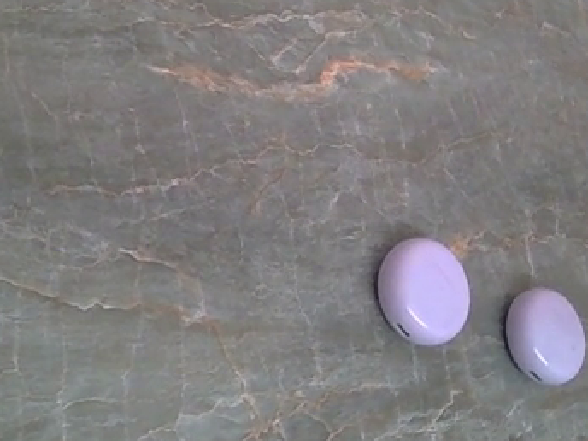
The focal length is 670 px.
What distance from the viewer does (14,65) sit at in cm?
23.9

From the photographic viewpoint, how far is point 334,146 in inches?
12.81

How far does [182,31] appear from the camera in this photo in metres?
0.287

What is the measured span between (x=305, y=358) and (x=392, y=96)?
0.151 metres

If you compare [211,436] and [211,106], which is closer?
[211,436]

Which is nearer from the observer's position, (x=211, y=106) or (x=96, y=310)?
(x=96, y=310)

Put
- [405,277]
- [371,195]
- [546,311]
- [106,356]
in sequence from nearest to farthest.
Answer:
[106,356], [405,277], [371,195], [546,311]

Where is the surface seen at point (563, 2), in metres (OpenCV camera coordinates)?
(0.198, -0.161, 0.496)

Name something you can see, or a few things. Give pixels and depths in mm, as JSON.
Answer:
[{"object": "cases", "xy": [423, 291], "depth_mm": 309}]

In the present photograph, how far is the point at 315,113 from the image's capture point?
322 mm

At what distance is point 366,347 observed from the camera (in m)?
0.308

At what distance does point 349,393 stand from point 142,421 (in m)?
0.096

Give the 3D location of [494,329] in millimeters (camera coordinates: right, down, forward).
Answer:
(104, 56, 363)

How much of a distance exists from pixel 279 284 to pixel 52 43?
134 millimetres

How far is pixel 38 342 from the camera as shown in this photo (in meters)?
0.224

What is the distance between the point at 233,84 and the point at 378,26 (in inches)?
4.35

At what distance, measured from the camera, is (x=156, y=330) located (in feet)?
0.821

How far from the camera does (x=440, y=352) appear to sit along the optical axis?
1.099 feet
